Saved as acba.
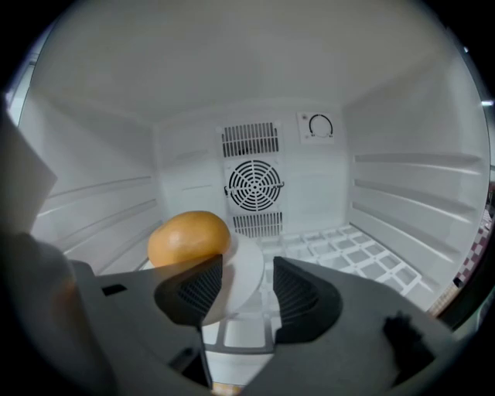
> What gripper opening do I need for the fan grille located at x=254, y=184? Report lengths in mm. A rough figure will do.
82
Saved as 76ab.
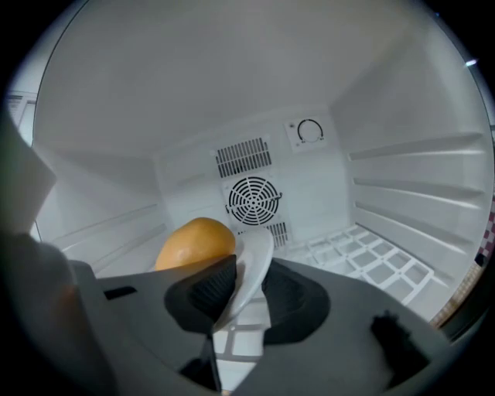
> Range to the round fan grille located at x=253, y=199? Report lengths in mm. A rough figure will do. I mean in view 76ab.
185
